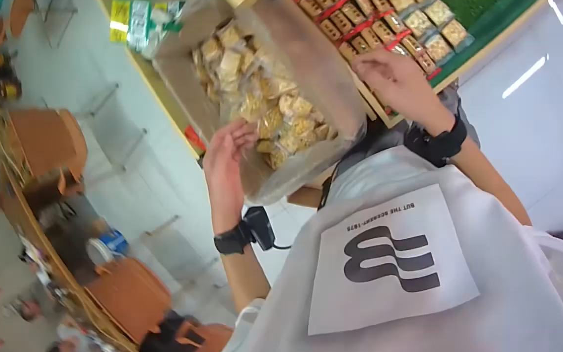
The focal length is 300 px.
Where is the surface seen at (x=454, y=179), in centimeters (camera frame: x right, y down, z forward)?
(21.4, 1.2, 33.2)

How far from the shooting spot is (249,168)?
30.21 inches

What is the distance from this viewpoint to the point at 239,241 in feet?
1.52

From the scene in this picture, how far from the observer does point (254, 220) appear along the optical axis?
46.5cm

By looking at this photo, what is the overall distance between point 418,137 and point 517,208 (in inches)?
7.51

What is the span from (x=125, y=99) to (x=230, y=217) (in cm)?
182.9

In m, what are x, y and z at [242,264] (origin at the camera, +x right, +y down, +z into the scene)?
(-0.062, 0.145, 0.473)

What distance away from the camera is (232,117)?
776mm

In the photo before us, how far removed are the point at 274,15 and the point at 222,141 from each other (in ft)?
1.01

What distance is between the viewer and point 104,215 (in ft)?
7.62

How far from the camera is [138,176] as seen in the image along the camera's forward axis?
2.03 m

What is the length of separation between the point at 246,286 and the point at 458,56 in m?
0.68

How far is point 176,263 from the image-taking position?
222.9 cm

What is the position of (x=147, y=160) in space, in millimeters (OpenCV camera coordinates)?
(-917, -82, 1939)

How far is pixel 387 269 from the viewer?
27.4cm

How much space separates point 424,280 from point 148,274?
1.76 meters

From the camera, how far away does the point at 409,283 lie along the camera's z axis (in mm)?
255

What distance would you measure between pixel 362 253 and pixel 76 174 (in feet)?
6.41
